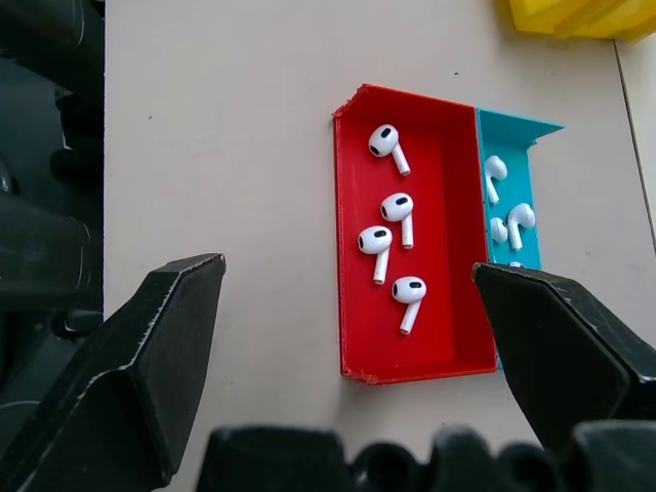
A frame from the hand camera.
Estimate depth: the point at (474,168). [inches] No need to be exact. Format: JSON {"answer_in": 9}
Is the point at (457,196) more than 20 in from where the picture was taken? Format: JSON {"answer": false}
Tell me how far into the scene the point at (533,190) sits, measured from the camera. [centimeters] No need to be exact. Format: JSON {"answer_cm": 28}
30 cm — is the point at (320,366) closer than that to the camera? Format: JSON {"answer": true}
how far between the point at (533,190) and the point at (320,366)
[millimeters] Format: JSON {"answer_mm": 193}
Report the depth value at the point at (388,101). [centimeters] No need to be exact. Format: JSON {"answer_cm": 22}
